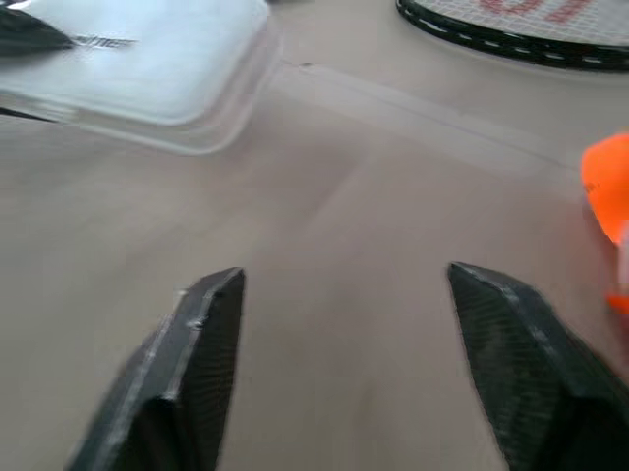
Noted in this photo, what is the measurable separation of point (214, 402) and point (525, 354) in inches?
2.21

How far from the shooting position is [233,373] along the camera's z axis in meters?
0.09

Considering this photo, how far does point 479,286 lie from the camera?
8.5 centimetres

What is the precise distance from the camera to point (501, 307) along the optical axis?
7.5 centimetres

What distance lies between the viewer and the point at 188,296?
0.08 m

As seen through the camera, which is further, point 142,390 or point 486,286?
point 486,286

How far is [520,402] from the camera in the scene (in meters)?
0.07

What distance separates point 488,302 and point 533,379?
1.9 cm

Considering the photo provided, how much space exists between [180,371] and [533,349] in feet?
0.19

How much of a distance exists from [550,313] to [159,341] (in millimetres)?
69

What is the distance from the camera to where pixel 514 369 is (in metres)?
0.07

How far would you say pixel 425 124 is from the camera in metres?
0.26

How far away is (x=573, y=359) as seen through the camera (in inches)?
2.41

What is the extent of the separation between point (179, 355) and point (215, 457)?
0.077 feet

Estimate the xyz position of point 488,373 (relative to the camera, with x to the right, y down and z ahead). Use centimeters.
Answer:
(3.8, 2.9, 8.0)

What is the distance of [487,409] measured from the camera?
81 mm

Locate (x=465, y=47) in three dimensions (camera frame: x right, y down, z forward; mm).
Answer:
(137, -165, 337)

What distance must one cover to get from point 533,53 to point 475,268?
0.30 m

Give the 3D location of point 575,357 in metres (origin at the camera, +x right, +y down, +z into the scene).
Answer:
(0.043, 0.020, 0.061)
